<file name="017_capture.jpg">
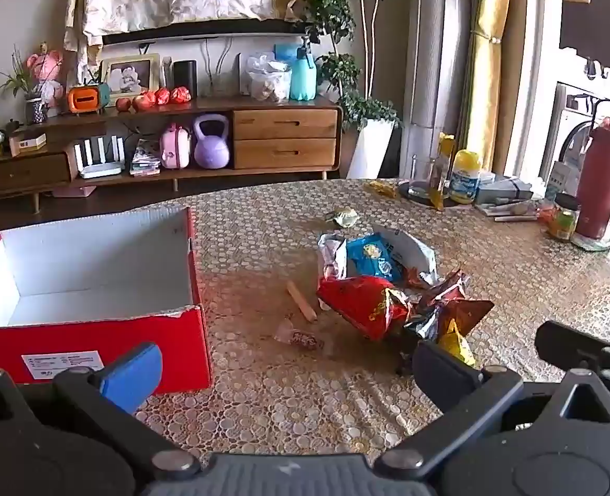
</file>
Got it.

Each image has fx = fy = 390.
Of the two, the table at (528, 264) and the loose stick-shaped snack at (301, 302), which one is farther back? I'd go with the table.
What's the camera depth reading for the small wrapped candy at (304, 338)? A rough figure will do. It's roughly 0.4 meters from the lens.
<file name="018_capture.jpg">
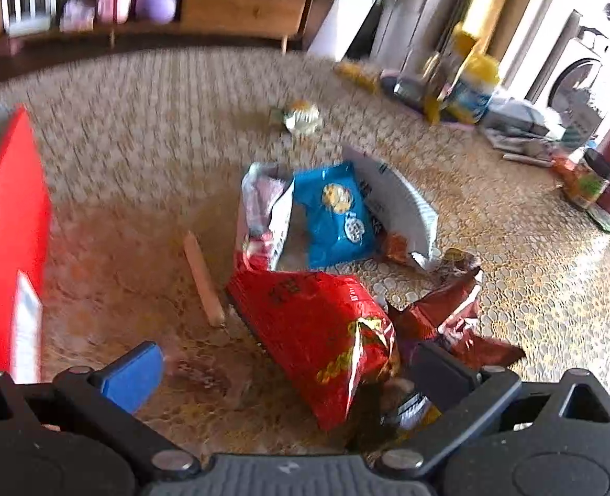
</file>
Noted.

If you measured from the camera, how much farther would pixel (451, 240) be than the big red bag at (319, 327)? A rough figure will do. Close to 0.2 meters.
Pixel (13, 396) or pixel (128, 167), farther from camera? Pixel (128, 167) is the more distant one.
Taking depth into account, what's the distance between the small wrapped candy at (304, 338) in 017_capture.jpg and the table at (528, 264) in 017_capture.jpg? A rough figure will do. Around 0.4 meters, point to point.
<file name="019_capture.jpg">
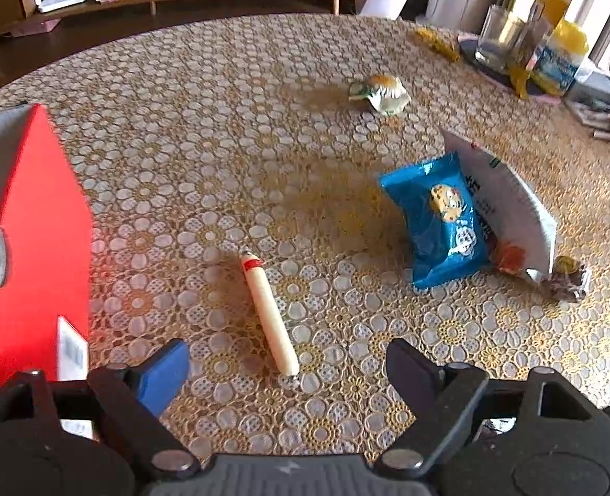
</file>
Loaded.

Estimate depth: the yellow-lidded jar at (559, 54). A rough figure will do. I'd say 0.4 meters.
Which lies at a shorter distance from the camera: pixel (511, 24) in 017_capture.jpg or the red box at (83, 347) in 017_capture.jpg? It looks like the red box at (83, 347) in 017_capture.jpg is nearer.
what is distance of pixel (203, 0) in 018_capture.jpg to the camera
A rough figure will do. Approximately 1.3 meters.
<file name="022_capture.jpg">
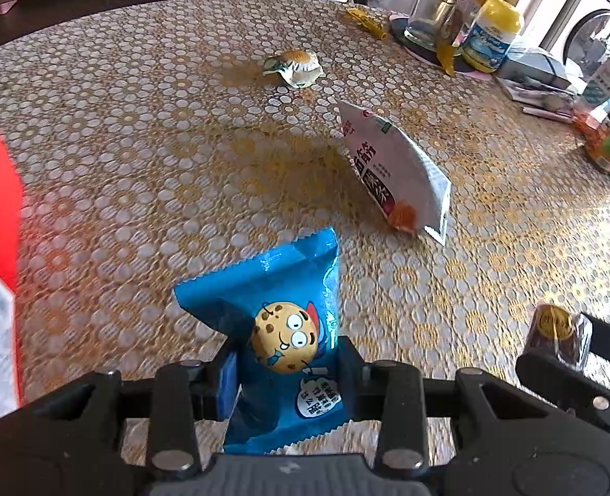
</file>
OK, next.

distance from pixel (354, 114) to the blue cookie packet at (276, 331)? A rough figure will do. Just about 0.2 meters.
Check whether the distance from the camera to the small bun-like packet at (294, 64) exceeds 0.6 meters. Nope
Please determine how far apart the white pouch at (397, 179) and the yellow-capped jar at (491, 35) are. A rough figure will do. Estimated: 0.3 meters.
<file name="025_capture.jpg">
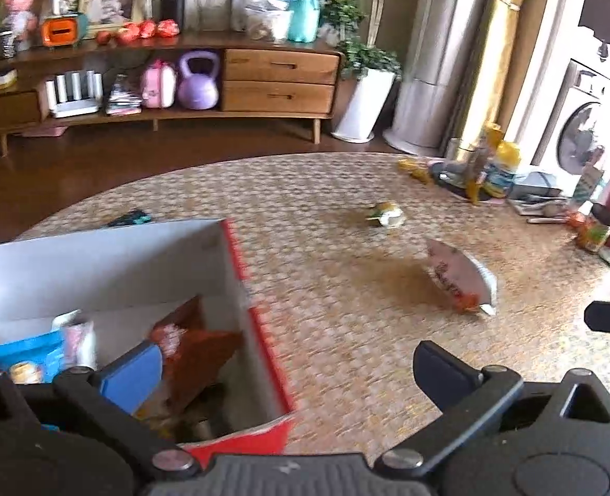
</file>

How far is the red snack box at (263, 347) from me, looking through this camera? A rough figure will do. Estimated at 0.3 meters.
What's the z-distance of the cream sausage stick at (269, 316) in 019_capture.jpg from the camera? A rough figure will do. Depth: 0.2 meters.
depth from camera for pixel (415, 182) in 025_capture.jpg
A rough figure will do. 0.7 meters, roughly.
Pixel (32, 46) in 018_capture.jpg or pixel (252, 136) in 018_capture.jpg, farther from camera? I'd go with pixel (32, 46) in 018_capture.jpg.
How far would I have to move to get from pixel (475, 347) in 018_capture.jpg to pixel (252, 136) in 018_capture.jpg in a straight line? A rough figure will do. Looks like 0.3 meters.
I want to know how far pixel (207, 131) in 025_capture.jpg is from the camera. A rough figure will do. Pixel (207, 131) in 025_capture.jpg sits about 1.8 meters away.
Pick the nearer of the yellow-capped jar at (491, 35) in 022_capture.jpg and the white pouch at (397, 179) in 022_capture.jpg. It's the white pouch.
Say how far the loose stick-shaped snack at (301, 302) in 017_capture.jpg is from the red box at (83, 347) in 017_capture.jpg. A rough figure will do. 0.3 meters or so.
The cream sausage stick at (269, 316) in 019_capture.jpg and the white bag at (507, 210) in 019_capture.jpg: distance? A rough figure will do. Roughly 0.2 meters in a straight line.
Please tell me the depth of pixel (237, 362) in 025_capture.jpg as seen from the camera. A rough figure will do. Roughly 0.4 meters.
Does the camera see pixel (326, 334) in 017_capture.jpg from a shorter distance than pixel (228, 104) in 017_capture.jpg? Yep
